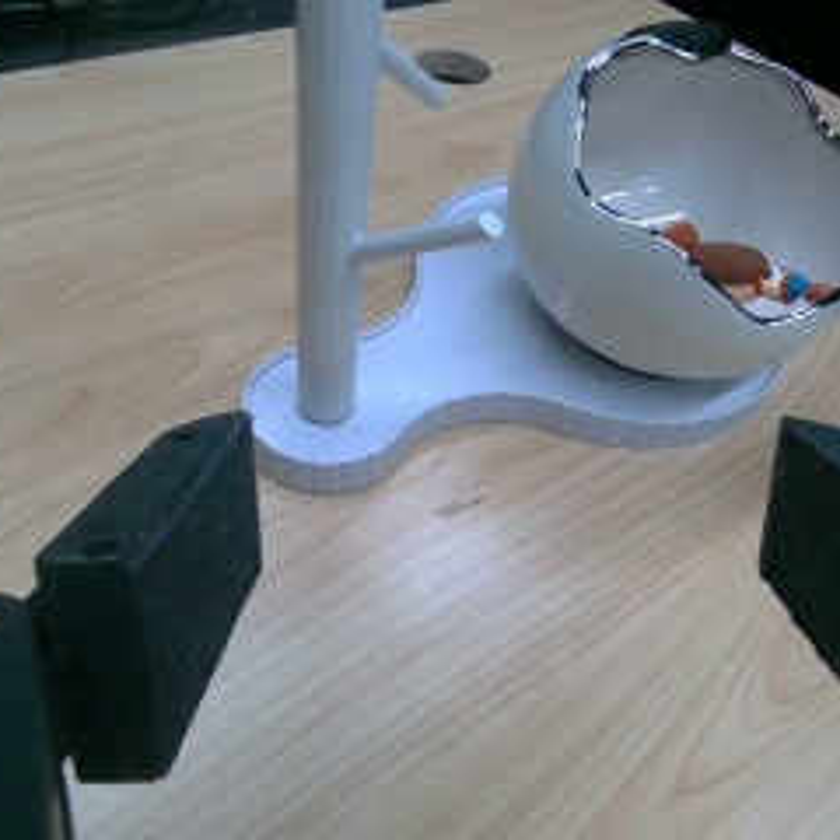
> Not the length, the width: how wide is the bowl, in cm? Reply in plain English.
The true width of the bowl is 12.1cm.
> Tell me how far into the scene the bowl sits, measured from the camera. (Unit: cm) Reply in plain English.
The bowl lies at roughly 33.1cm from the camera.
